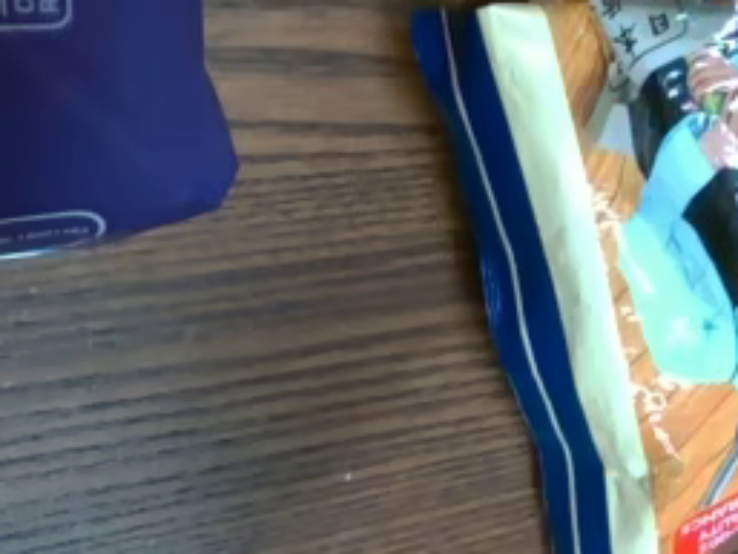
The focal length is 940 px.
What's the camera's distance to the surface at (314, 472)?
About 17.0cm.
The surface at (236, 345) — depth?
About 15.4cm from the camera.
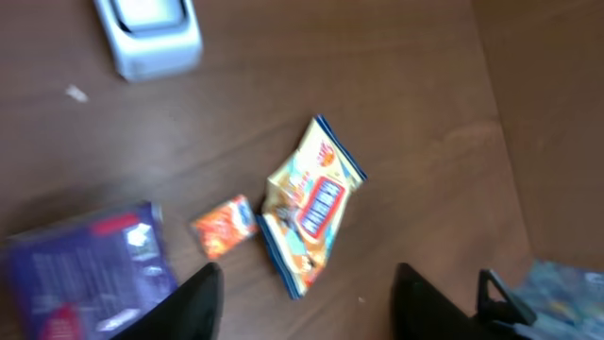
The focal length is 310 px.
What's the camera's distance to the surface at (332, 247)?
About 48.9cm.
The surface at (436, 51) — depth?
About 66.8cm from the camera.
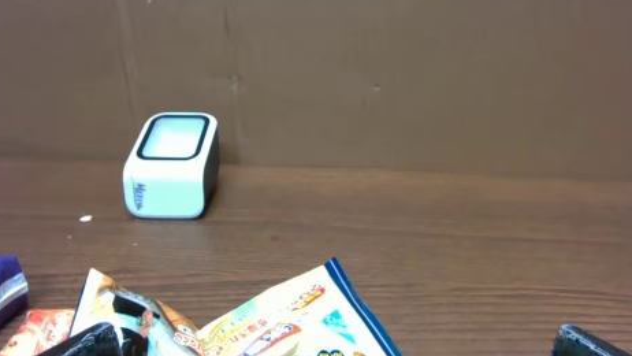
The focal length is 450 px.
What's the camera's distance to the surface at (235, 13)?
About 57.1cm.
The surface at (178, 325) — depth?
About 29.8cm from the camera.
